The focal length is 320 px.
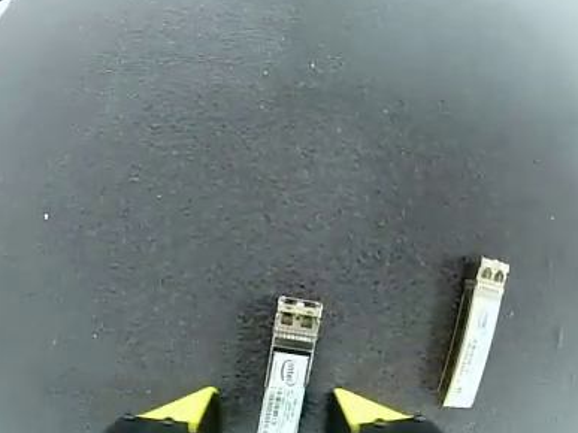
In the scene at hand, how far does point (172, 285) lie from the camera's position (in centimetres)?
10.5

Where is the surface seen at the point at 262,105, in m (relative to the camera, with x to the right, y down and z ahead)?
(-0.010, -0.045, 0.119)

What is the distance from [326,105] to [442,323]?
3.73 inches

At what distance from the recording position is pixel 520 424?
9.2cm

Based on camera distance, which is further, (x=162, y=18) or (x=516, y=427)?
(x=162, y=18)

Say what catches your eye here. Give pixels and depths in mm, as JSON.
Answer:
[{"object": "spare module", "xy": [474, 332], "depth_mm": 93}]

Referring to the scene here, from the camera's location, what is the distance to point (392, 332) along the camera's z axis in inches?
4.03

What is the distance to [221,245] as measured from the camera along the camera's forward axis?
10.8 centimetres

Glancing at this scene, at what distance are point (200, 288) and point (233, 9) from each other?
134 mm

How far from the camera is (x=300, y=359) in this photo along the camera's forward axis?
0.093 meters

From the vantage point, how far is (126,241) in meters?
0.108

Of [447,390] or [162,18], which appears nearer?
[447,390]

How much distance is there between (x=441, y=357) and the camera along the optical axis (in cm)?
10.1

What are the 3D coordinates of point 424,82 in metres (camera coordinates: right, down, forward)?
(0.060, -0.062, 0.124)

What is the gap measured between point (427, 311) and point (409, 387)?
0.097 feet

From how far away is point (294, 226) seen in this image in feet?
0.359

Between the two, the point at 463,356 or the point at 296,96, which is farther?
the point at 296,96

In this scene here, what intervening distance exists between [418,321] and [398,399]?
3.0cm
